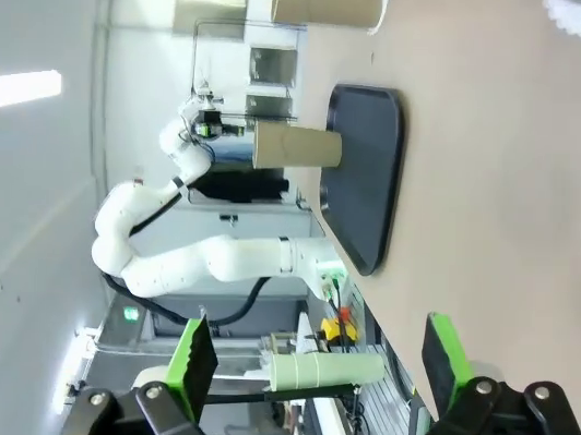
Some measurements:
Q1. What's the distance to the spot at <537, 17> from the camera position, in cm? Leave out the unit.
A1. 22.6

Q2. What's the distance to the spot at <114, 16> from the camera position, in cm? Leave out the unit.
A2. 358.2

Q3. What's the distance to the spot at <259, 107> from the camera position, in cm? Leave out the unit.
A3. 415.2

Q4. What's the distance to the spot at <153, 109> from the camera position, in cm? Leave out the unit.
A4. 398.9

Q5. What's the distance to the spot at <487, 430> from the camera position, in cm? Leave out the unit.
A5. 8.3

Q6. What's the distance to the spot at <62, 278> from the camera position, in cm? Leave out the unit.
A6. 314.3

